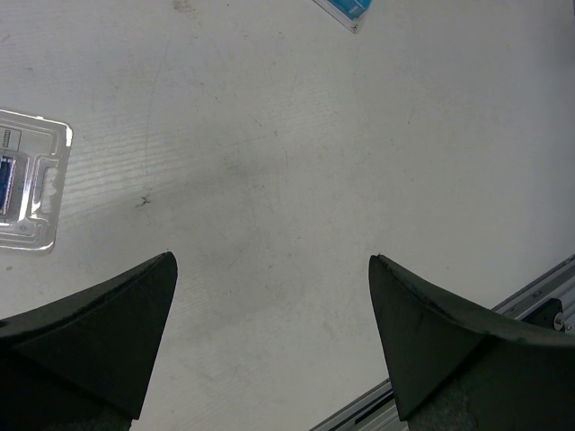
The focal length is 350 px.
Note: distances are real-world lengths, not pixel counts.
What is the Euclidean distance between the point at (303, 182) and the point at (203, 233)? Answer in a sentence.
distance from the point at (303, 182) to the point at (203, 233) is roughly 0.113 m
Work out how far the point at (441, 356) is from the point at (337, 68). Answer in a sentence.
From the point at (441, 356) to the point at (337, 68) it is 0.348 m.
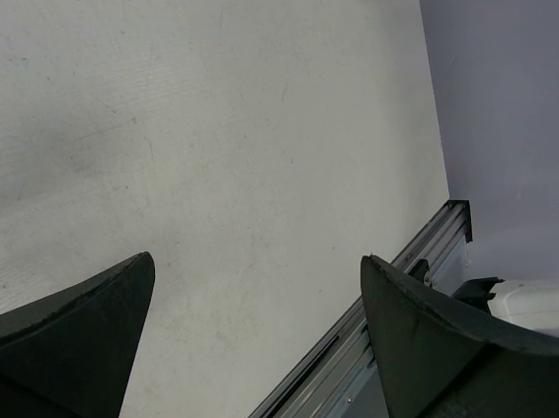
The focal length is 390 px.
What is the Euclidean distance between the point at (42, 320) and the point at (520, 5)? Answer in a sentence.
distance from the point at (42, 320) to the point at (520, 5) is roughly 0.778 m
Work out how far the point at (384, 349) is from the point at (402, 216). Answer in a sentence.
From the point at (384, 349) to the point at (402, 216) it is 0.541 m.
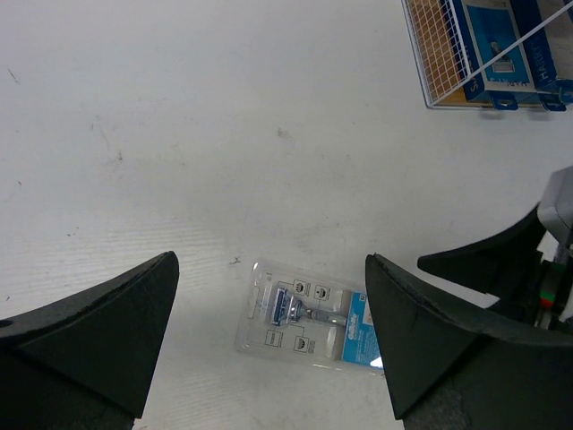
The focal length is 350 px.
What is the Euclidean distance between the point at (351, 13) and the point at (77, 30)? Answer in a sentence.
distance from the point at (351, 13) to the point at (77, 30) is roughly 0.371 m
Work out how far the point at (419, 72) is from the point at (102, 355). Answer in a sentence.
From the point at (419, 72) to the point at (102, 355) it is 0.583 m.
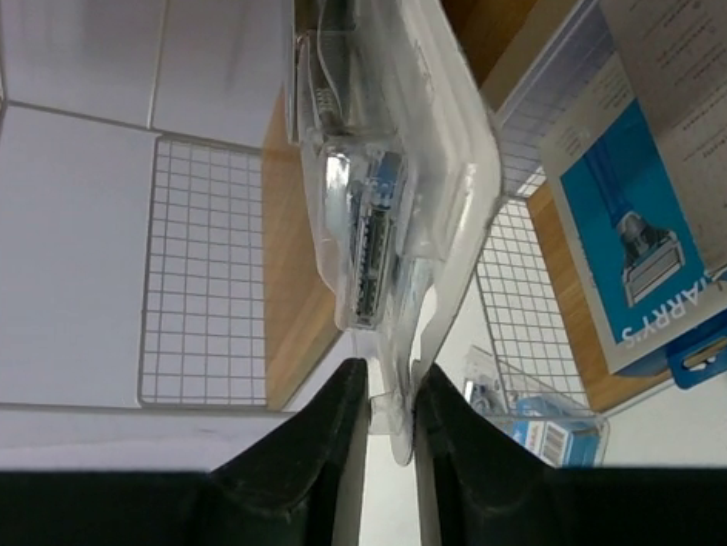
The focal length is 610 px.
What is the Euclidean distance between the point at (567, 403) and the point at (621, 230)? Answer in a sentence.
distance from the point at (567, 403) to the point at (621, 230) is roughly 0.152 m
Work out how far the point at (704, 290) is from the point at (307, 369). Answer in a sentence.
From the point at (704, 290) to the point at (307, 369) it is 0.209 m.
